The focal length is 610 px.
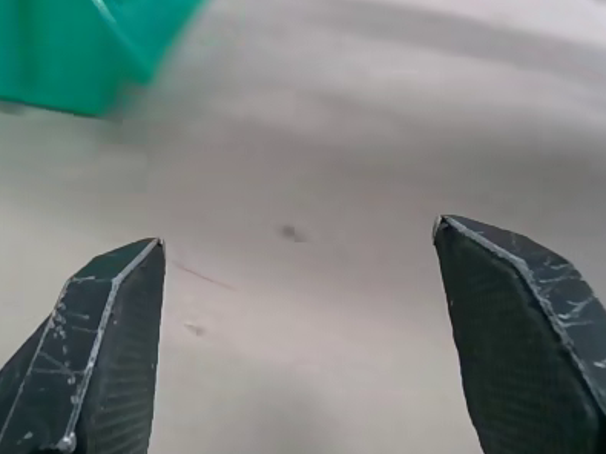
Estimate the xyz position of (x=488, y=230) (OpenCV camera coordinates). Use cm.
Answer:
(2.7, 0.1, 9.0)

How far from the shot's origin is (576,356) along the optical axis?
65mm

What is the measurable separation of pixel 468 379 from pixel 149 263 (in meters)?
0.05

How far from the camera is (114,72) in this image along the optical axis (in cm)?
22.5

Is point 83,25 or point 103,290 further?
point 83,25

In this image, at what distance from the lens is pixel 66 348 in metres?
0.07

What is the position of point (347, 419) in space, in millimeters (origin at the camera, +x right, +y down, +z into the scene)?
(10, 44, 141)

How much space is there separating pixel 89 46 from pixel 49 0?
2.1 centimetres

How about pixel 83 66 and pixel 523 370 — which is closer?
pixel 523 370

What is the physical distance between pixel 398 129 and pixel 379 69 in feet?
0.20

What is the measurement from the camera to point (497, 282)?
0.266 ft

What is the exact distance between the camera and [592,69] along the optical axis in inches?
13.80

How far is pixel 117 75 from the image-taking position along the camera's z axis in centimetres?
22.7

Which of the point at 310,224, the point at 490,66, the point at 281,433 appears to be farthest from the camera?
the point at 490,66

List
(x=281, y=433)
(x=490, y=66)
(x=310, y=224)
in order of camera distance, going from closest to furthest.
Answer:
1. (x=281, y=433)
2. (x=310, y=224)
3. (x=490, y=66)

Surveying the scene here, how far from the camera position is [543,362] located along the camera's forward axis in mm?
69

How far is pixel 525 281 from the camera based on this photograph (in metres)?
0.07

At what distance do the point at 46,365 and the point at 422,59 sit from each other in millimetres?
304

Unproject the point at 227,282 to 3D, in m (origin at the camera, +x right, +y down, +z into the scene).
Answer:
(-0.022, 0.016, 0.177)

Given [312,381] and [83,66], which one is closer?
[312,381]

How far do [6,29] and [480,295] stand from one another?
207 millimetres

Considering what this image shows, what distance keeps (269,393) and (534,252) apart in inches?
3.24

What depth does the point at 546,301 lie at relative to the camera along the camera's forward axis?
72 mm
